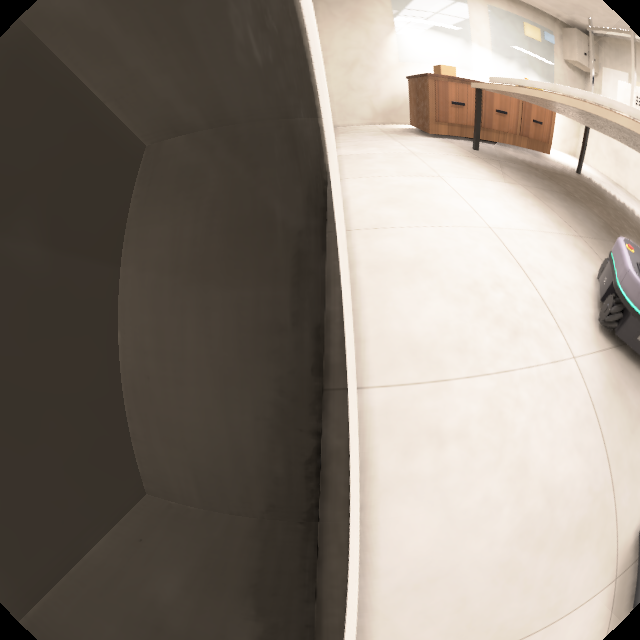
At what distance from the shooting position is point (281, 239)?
31.1cm

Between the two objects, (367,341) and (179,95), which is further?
(367,341)

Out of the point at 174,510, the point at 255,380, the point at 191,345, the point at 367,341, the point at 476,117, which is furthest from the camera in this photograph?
the point at 476,117

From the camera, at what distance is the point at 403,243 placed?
0.925 metres

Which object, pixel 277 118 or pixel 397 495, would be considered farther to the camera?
pixel 397 495

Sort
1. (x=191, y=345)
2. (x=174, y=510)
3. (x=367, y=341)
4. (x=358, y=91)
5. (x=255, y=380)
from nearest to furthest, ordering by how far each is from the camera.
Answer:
(x=174, y=510) → (x=191, y=345) → (x=255, y=380) → (x=367, y=341) → (x=358, y=91)

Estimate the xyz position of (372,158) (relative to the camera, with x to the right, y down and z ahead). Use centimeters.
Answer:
(42.8, -131.6, 178.3)

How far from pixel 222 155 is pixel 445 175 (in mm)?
1793

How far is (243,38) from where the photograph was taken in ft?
0.489

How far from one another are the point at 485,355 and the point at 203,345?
669 mm

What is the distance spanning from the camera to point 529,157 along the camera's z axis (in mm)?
1977

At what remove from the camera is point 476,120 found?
172.7cm

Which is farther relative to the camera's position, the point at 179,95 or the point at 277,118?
the point at 277,118

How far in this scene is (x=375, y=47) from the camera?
2.254 metres

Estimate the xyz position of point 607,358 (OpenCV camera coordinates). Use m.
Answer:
(0.937, 0.125, 0.449)

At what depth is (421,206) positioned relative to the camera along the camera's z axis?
112.1cm

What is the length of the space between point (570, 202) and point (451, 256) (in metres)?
1.608

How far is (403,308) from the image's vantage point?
0.716m

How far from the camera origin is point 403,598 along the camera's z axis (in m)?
0.256

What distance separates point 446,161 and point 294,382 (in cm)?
219.4

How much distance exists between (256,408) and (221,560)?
12.2 cm

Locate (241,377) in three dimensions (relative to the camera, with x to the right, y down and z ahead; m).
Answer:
(-0.056, 0.041, 0.175)

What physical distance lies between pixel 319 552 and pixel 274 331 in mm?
445
